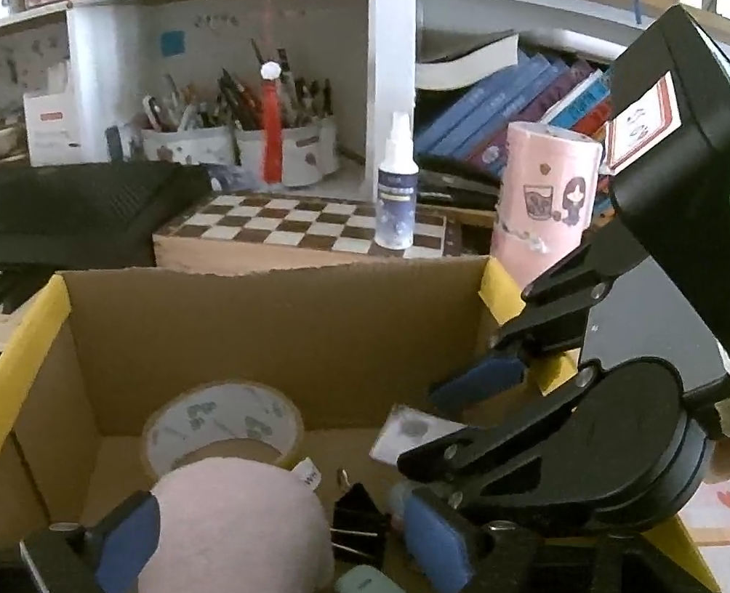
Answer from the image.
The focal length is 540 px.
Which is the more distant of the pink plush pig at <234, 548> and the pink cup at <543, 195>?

pink cup

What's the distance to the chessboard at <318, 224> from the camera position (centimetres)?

51

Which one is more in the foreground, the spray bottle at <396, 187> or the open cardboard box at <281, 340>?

open cardboard box

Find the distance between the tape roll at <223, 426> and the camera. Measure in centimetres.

30

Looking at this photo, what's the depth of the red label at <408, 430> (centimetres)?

23

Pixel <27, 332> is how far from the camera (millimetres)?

208

